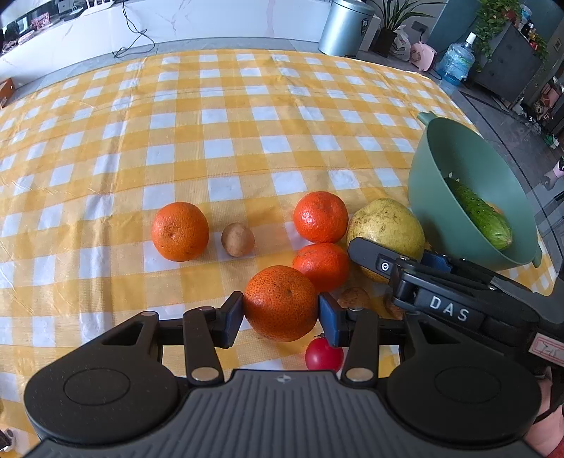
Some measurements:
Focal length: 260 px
- How wide is the small tan longan seen at (238, 239) where the fingers would close on it? Reply in plain English.
- Around 0.025 m, I'd say.
- Estimate the true distance between the small tan longan seen at (238, 239) and the cucumber seen at (490, 223). Reply in plain English.
- The distance is about 0.218 m.
- What's the distance to the cucumber from the camera position? Reply in plain English.
- About 0.180 m from the camera.
- Hey, which is nearer the camera, the white marble media console or the glossy red cherry tomato? Reply in plain English.
- The glossy red cherry tomato is closer to the camera.
